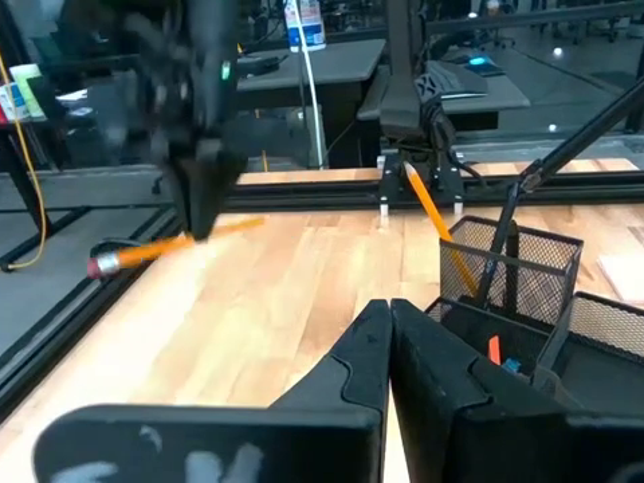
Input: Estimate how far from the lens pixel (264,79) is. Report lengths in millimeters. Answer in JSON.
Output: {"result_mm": 971}
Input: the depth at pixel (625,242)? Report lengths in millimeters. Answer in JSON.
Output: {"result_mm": 512}
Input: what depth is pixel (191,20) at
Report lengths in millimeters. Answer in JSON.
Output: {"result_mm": 312}
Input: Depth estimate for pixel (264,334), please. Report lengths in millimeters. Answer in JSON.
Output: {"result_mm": 446}
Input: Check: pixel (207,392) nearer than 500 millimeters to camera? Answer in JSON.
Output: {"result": true}
